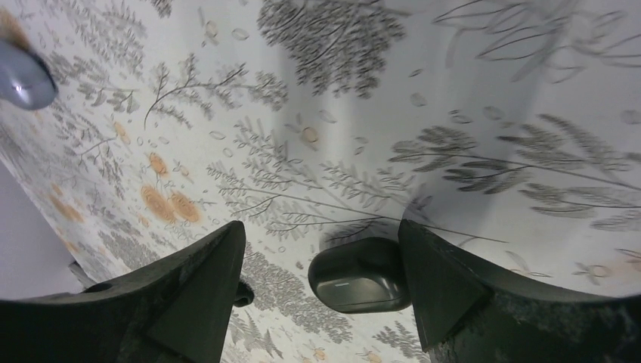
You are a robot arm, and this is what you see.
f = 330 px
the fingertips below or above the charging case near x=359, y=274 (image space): above
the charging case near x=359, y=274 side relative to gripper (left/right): right
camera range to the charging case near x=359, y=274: 15.3 centimeters
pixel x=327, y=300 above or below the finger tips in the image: below
